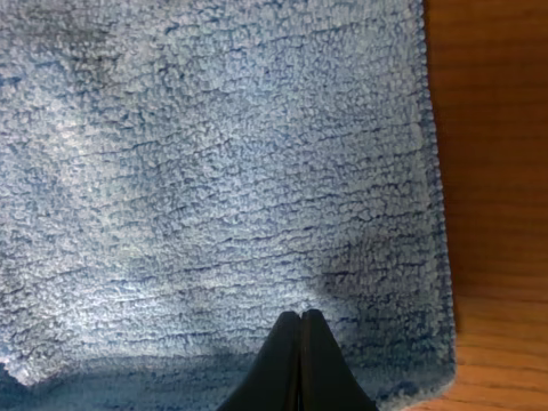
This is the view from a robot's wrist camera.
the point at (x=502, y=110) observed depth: 3.5 inches.
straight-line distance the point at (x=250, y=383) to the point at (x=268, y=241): 1.9 inches.
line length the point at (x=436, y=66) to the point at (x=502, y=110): 0.8 inches.
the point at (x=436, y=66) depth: 3.6 inches.
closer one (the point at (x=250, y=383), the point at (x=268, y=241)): The point at (x=250, y=383).
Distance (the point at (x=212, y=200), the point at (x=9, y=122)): 2.3 inches.
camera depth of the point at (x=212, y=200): 4.3 inches.
